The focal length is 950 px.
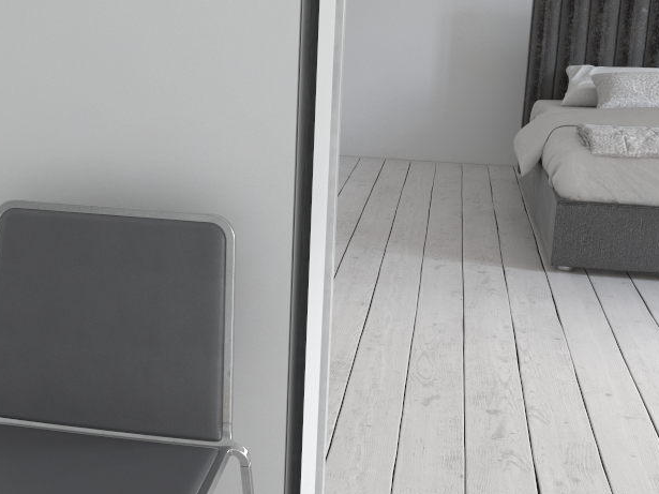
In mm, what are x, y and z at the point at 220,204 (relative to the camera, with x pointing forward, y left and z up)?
(1635, 189, 74)

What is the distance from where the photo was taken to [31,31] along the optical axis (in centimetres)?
160

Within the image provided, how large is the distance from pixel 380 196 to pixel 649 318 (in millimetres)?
2117

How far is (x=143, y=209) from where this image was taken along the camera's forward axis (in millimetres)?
1542

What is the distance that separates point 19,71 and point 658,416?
203cm

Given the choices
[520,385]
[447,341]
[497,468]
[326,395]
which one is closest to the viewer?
[326,395]

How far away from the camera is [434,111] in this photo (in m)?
6.50

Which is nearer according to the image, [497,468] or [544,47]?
[497,468]

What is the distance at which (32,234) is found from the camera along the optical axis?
1559 mm

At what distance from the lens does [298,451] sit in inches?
75.2

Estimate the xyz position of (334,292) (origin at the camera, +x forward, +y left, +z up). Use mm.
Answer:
(3717, -20, -175)

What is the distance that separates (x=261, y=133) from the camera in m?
1.59

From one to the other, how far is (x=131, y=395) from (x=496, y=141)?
5.25 meters

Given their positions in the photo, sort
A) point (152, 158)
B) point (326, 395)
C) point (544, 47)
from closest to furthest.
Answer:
point (152, 158) → point (326, 395) → point (544, 47)

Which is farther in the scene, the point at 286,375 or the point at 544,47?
the point at 544,47

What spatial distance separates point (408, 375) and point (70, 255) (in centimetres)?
161

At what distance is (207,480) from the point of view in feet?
4.64

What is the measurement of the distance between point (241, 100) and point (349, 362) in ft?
5.22

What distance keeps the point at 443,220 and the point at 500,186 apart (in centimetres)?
102

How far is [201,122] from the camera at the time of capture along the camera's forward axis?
1.60 m

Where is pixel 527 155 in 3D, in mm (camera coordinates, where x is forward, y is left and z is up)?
(4739, -976, 451)

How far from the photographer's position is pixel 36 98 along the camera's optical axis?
1629mm

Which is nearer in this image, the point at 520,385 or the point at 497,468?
the point at 497,468
